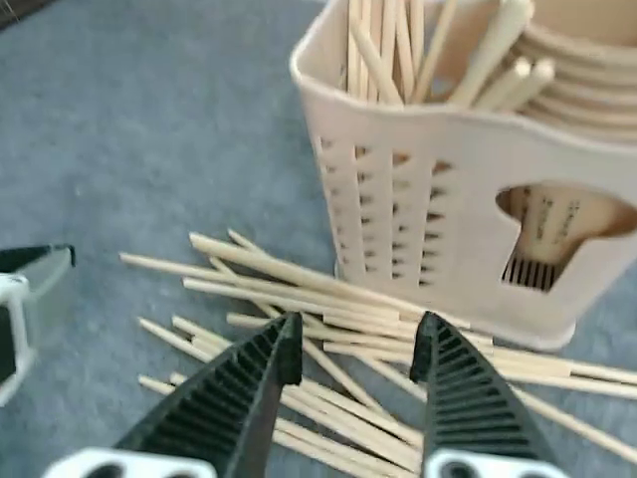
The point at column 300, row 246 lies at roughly 310 millimetres from the camera.
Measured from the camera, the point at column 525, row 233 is 192 millimetres away.
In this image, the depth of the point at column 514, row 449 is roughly 78 millimetres.
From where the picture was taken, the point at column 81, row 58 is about 466 millimetres away.
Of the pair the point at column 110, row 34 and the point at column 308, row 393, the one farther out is the point at column 110, row 34.
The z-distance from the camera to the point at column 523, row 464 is 74 millimetres.
